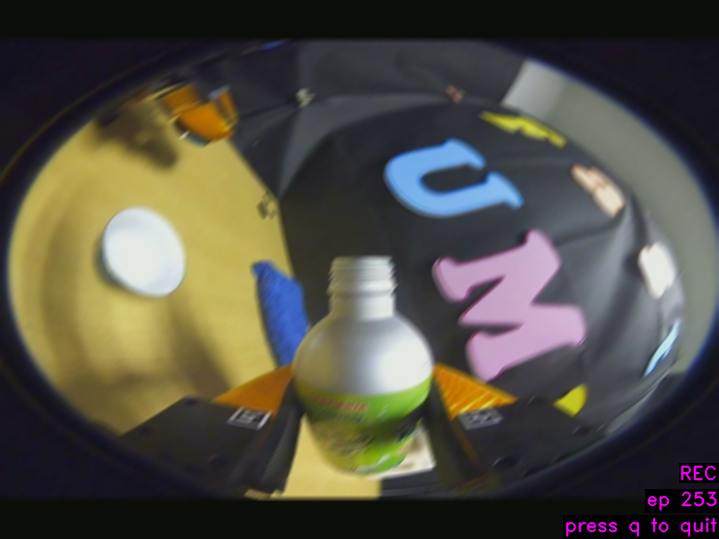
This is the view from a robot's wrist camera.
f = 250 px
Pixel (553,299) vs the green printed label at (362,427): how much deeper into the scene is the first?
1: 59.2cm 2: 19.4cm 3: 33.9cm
3
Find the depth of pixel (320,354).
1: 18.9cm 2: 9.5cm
2
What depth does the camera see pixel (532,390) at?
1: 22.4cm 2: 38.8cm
2
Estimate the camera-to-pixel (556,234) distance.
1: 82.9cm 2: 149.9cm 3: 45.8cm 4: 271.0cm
3
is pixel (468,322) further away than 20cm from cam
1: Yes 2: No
1
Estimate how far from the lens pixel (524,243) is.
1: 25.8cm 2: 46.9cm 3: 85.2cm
2
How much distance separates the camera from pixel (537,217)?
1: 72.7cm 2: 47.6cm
2
